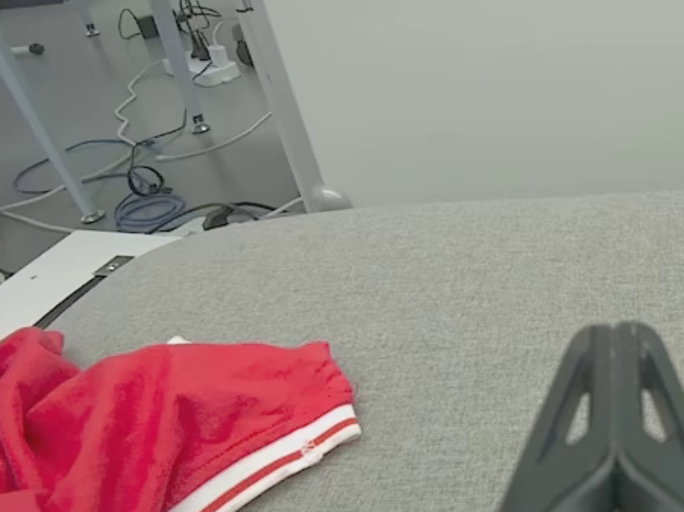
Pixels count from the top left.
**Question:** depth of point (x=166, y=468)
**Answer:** 28.8 cm

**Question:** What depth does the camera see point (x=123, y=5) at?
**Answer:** 279.9 cm

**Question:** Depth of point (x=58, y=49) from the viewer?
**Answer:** 253.7 cm

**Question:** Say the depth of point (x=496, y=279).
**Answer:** 38.1 cm

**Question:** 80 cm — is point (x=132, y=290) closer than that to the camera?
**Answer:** yes

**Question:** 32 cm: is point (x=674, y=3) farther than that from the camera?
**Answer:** yes

